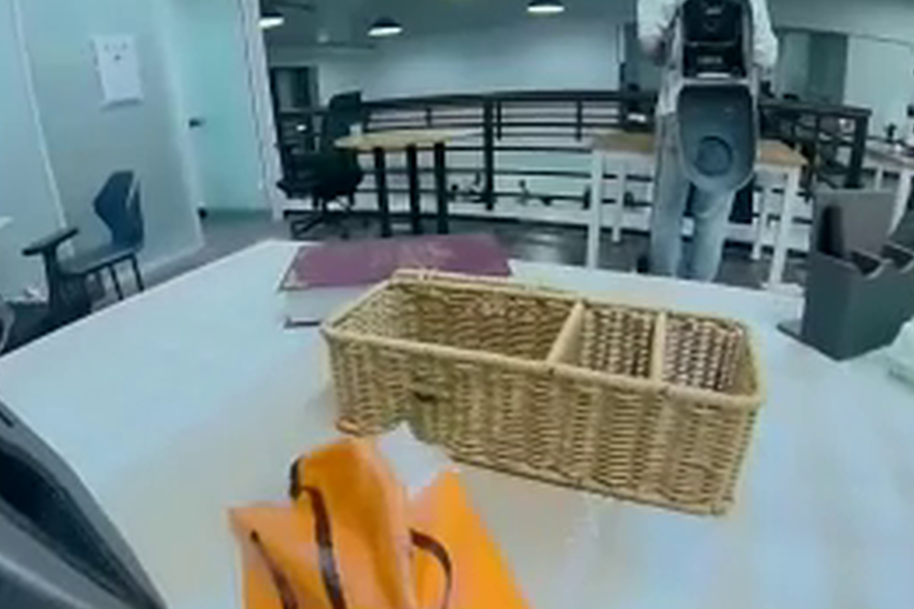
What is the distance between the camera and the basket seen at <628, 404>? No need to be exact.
30 centimeters
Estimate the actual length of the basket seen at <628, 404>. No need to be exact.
29 centimeters
